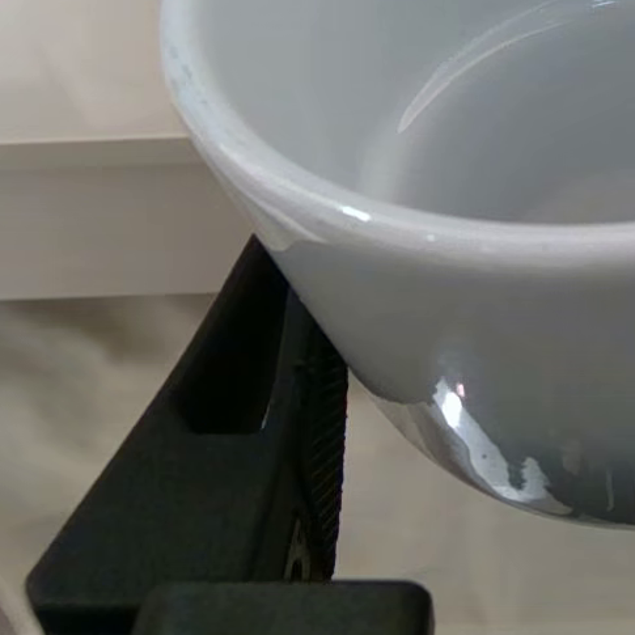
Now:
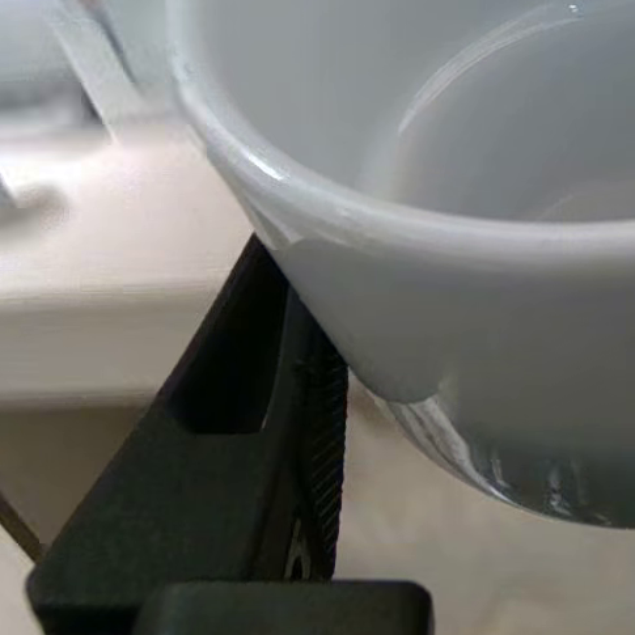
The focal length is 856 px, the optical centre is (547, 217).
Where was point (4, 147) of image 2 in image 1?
out of view
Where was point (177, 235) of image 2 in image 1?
out of view
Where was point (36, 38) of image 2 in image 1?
out of view
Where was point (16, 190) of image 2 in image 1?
out of view
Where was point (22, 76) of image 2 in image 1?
out of view
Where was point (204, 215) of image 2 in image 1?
out of view
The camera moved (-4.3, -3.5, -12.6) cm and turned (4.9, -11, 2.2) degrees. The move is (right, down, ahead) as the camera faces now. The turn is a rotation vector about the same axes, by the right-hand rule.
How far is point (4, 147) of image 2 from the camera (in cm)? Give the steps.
Match in image 1: out of view, so can't triangulate
Depth by eye ≈ 78.8 cm
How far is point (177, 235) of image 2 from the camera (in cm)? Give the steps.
Match in image 1: out of view, so can't triangulate
Depth by eye ≈ 63.6 cm
